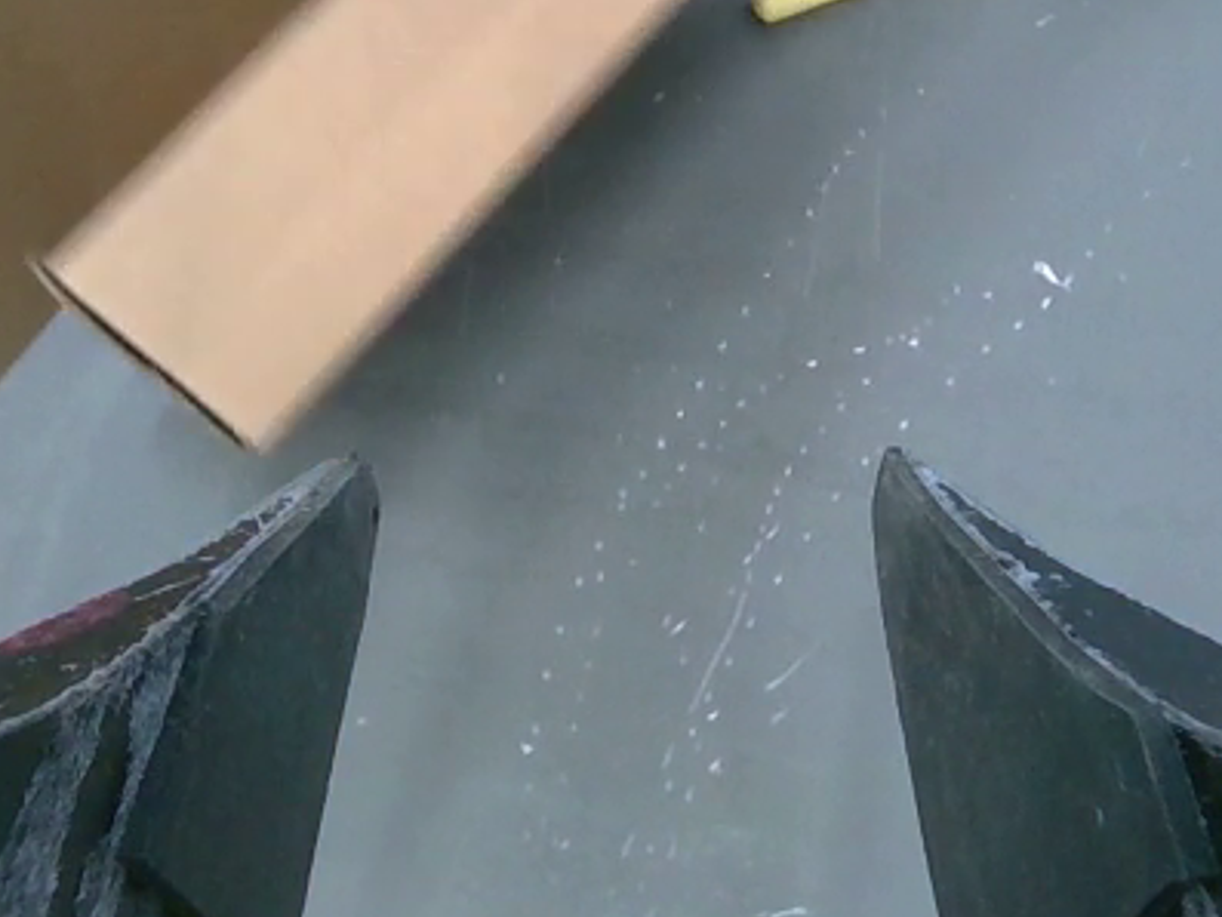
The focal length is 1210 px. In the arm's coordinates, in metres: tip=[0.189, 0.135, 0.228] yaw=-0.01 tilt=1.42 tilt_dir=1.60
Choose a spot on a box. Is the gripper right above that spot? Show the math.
Box: at (272, 235)
Going straight down, the gripper lands at: (819, 790)
Offset right in the image ≈ -0.102 m
Offset up in the image ≈ 0.102 m
Image right, in the arm's axes = (cos(yaw), sin(yaw)) = (cos(-0.01), sin(-0.01)) = (1.000, -0.010)
Image up, in the arm's axes = (-sin(yaw), cos(yaw)) = (0.010, 1.000)
Move = offset right * image right + offset up * image up = -0.102 * (1.000, -0.010) + 0.102 * (0.010, 1.000) = (-0.101, 0.103) m
New position = tip + move = (0.189, 0.135) + (-0.101, 0.103) = (0.088, 0.238) m
Length of the move = sqrt((-0.101)^2 + 0.103^2) = 0.144 m
Lined up (within 0.02 m)? 0.144 >= 0.02, so no
